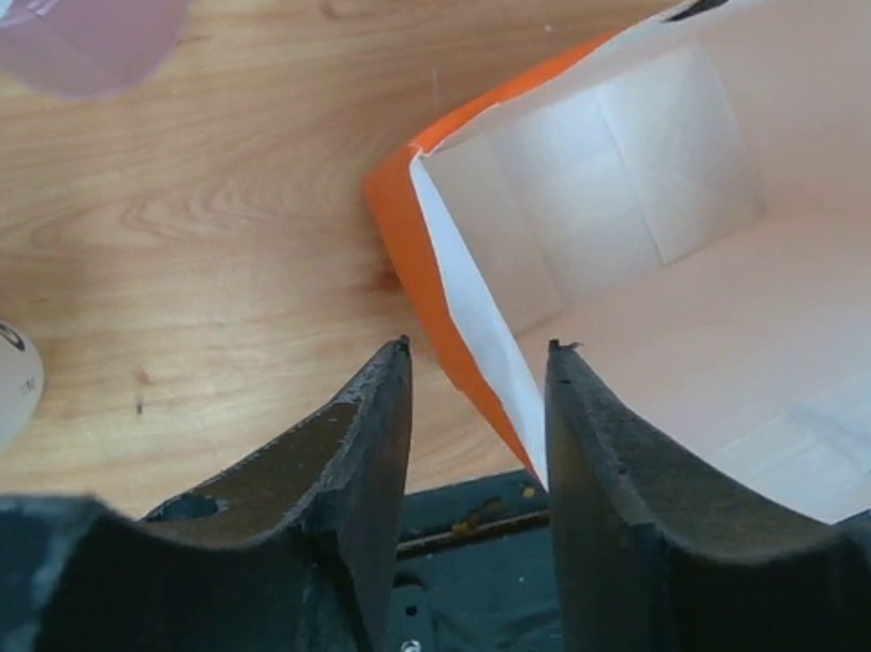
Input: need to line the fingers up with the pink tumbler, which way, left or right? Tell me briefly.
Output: The lateral correction needed for the pink tumbler is to the left.
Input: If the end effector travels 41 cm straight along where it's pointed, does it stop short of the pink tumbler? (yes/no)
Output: no
